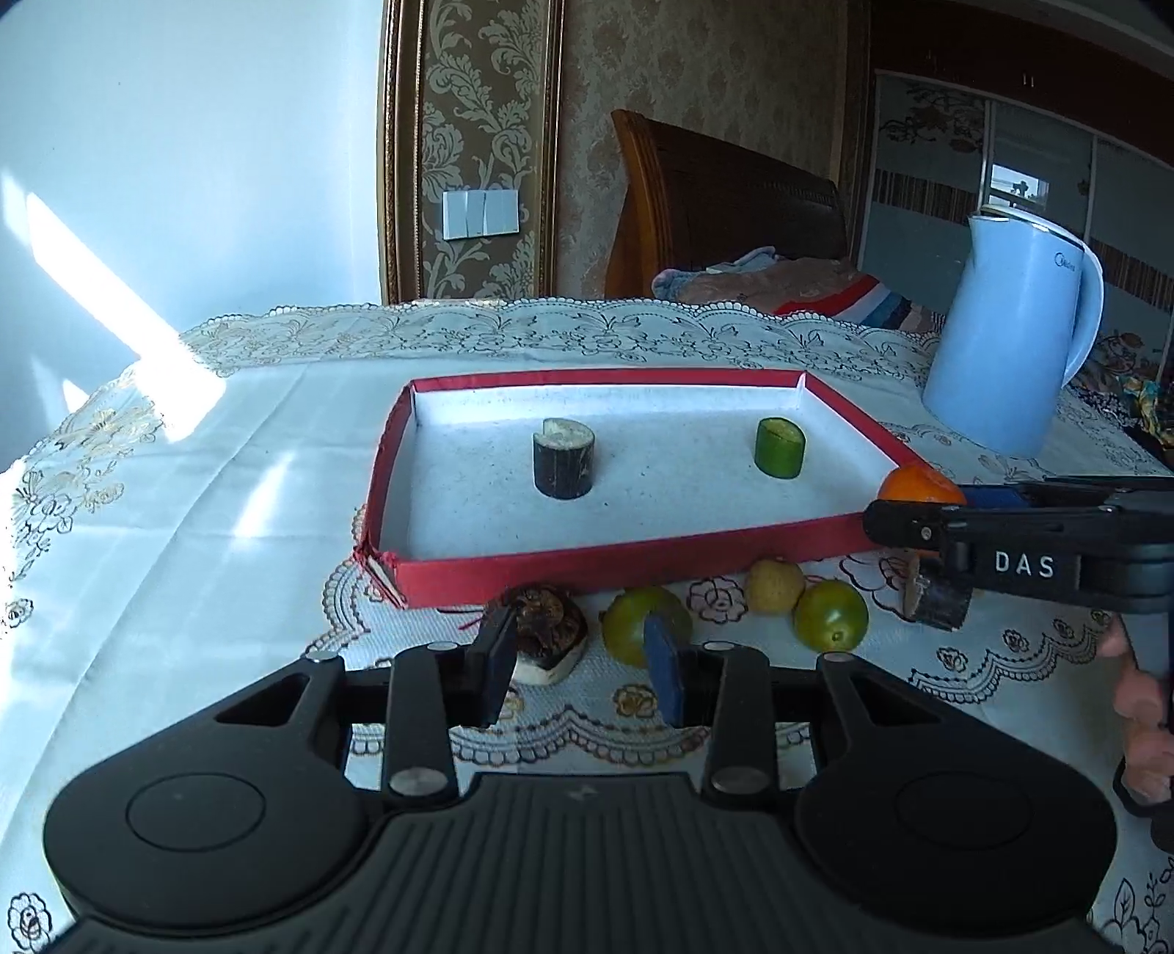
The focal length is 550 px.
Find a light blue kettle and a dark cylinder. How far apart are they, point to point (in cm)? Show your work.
Light blue kettle: at (1010, 338), depth ≈ 37.6 cm
Dark cylinder: at (563, 467), depth ≈ 29.3 cm
Difference across the image ≈ 42.3 cm
Depth difference = 37.6 - 29.3 = 8.3 cm
Straight-line distance = √(difference across the image² + depth difference²) = √(42.3² + 8.3²) = 43.1 cm
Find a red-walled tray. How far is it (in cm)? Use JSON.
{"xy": [624, 562], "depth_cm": 22.8}
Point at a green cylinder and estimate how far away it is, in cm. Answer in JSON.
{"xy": [780, 447], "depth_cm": 32.4}
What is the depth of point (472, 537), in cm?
27.2
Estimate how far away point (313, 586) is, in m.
0.233
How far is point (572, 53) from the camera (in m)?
0.927
